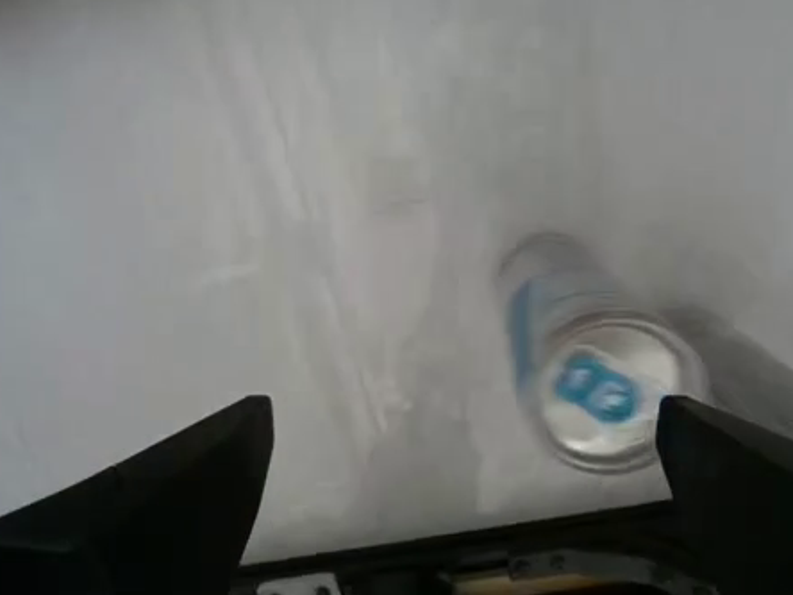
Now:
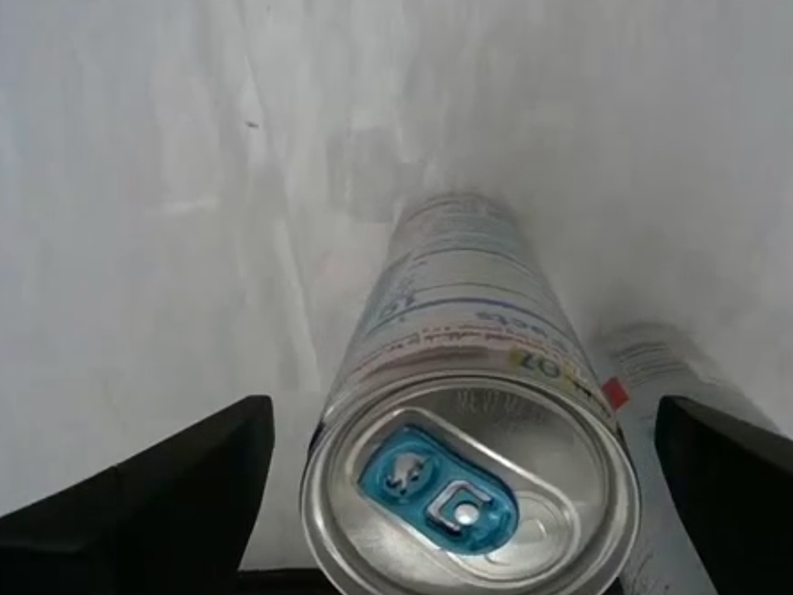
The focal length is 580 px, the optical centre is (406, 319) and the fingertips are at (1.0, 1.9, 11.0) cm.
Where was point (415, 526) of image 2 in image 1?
[590, 413]
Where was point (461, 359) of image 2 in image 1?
[598, 317]
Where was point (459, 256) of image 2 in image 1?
[570, 272]
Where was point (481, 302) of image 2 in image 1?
[594, 293]
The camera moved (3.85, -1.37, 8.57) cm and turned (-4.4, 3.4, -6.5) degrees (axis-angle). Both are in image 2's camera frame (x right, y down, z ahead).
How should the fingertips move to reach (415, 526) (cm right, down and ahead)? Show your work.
Same point in image 1: (590, 413)
Lens distortion: small
Corrected for the turn = (590, 413) rotated by (4.4, -3.4, 6.5) degrees = (542, 384)
Parallax in y = 384 - 526 = -142 px
Pixels from centre = 384 - 319 = 65 px
Depth = (focal length * move down - pixels from centre * move ahead) / parallax = (580 * (-1.37) - 65 * 8.57) / (-142) = (-794.6 - 557.05) / (-142) = -1351.65 / (-142) = 9.5 cm
Right of the camera = (x - centre x) * depth / focal length = (415 - 406) * 9.5 / 580 = 0.1 cm
Down from the camera = (y - centre y) * depth / focal length = (526 - 319) * 9.5 / 580 = 3.4 cm
Offset = (right, down, depth) - fingertips = (0.1, 3.4, 9.5) - (1.0, 1.9, 11.0) = (-0.9, 1.5, -1.5) cm
Between the fingers? yes
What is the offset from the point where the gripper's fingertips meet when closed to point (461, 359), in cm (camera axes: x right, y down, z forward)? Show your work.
Same point in image 1: (598, 317)
Lens distortion: small
Corrected for the turn = (598, 317) rotated by (4.4, -3.4, 6.5) degrees = (562, 292)
Parallax in x = 562 - 461 = 101 px
Pixels from centre = 562 - 406 = 156 px
Depth = (focal length * move right - pixels from centre * move ahead) / parallax = (580 * 3.85 - 156 * 8.57) / 101 = (2233 - 1336.92) / 101 = 896.08 / 101 = 8.9 cm
Right of the camera = (x - centre x) * depth / focal length = (461 - 406) * 8.9 / 580 = 0.8 cm
Down from the camera = (y - centre y) * depth / focal length = (359 - 319) * 8.9 / 580 = 0.6 cm
Offset = (right, down, depth) - fingertips = (0.8, 0.6, 8.9) - (1.0, 1.9, 11.0) = (-0.2, -1.3, -2.1) cm
Between the fingers? no
